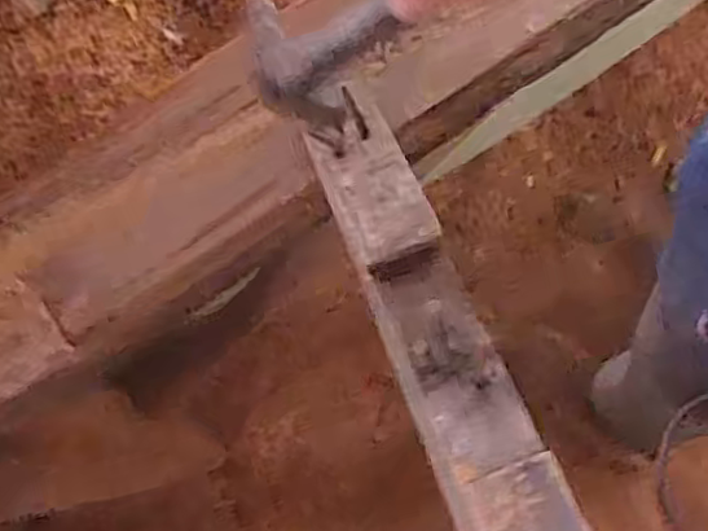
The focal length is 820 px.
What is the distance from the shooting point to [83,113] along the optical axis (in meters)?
0.913

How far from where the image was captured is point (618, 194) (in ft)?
4.290

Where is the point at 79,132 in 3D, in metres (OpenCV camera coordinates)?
(-0.283, -0.135, 0.912)

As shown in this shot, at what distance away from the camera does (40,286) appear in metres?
0.621

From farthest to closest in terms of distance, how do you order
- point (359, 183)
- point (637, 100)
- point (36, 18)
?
point (637, 100), point (36, 18), point (359, 183)

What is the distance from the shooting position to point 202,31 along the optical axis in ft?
3.136

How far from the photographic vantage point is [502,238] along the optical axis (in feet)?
4.275

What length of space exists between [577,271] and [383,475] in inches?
18.11

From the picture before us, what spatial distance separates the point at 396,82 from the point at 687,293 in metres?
0.263

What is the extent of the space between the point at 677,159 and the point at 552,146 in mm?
219

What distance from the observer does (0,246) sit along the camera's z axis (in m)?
0.628

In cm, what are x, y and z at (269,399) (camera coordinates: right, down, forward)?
(-11.7, 19.6, 118.8)

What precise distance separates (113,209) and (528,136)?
0.786 m

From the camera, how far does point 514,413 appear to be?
467mm

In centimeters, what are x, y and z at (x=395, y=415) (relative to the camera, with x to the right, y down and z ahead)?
(6.8, 23.7, 127.2)

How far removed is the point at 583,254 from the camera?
4.338 feet

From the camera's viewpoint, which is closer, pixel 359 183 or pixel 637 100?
pixel 359 183

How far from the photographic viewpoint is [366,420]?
1.256 metres

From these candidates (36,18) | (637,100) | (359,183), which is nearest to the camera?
(359,183)

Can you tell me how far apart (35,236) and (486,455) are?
372mm

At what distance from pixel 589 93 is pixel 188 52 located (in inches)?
24.13
